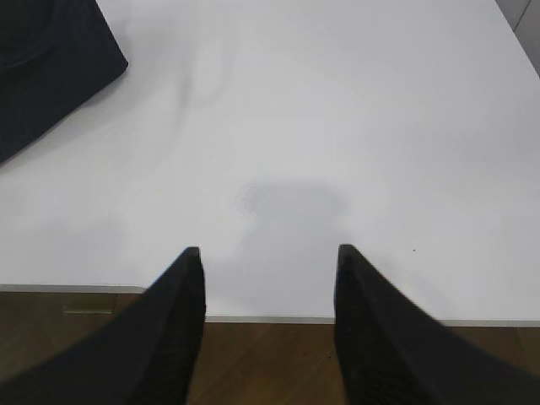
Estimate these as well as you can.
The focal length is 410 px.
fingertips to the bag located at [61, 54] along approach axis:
0.337 meters
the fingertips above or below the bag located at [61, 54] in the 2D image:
Below
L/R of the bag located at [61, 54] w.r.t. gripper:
Left
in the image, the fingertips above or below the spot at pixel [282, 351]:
Above
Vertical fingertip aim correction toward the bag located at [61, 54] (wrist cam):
Up
